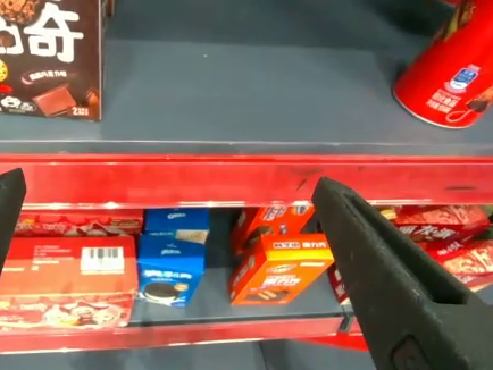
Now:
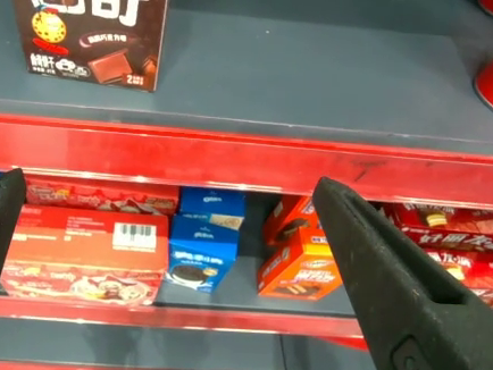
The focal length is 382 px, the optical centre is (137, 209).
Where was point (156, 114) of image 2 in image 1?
[102, 142]
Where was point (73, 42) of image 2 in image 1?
[15, 80]
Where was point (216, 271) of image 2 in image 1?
[187, 286]
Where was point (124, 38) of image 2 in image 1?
[64, 73]
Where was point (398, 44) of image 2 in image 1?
[324, 60]
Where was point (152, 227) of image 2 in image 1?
[119, 249]
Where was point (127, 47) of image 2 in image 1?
[68, 81]
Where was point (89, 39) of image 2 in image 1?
[30, 76]
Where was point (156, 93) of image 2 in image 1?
[102, 122]
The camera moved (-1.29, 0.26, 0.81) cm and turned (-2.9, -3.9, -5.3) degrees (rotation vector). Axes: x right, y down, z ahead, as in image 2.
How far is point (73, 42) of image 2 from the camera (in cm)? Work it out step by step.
Match in image 1: (15, 80)
Lens distortion: small
With the camera's turn undone = (15, 80) rotated by (2.9, 3.9, 5.3) degrees = (54, 51)
Disparity in x = 54 - 73 = -19 px
Pixels from centre = 54 - 137 = -83 px
Depth = (focal length * move right - pixels from centre * move ahead) / disparity = (382 * (-1.29) - (-83) * 0.81) / (-19) = (-492.78 - (-67.23)) / (-19) = -425.55 / (-19) = 22.4 cm
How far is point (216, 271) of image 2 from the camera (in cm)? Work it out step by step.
Match in image 1: (187, 286)
Lens distortion: small
With the camera's turn undone = (187, 286) rotated by (2.9, 3.9, 5.3) degrees = (207, 272)
Disparity in x = 207 - 216 = -9 px, too small to triangulate
Depth by eye: about 55.9 cm
